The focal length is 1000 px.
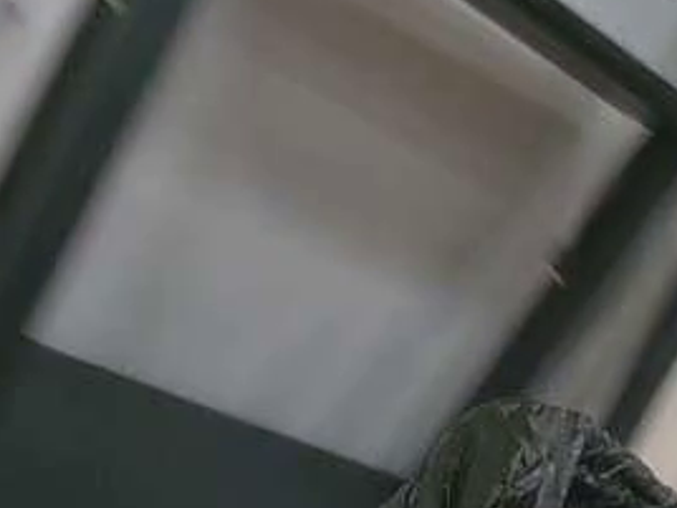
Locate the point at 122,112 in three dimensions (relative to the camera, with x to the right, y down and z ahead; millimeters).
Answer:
(-136, -88, 644)

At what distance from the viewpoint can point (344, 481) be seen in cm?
107.7

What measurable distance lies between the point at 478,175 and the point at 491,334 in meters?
0.197

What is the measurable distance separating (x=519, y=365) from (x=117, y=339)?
1.364 feet

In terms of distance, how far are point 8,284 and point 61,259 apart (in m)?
0.038

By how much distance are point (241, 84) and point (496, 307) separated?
0.389 m

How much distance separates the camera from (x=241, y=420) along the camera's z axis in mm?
1076

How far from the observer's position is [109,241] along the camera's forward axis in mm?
989

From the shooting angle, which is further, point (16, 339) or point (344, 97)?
point (344, 97)

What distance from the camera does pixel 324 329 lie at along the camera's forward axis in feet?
3.576

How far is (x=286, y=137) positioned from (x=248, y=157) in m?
0.042

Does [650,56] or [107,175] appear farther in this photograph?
[650,56]

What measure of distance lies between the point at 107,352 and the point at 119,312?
0.152 ft

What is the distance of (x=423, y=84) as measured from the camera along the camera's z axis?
1004 millimetres

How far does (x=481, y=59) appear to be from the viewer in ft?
3.307

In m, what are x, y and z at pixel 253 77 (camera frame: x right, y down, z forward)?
(-0.079, -0.165, 0.960)

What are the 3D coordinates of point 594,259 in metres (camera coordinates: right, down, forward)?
(0.258, 0.006, 0.993)

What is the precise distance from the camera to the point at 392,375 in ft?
3.733

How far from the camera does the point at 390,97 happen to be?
100.1 centimetres

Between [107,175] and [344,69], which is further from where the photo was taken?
[344,69]

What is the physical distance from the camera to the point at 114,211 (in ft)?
3.194
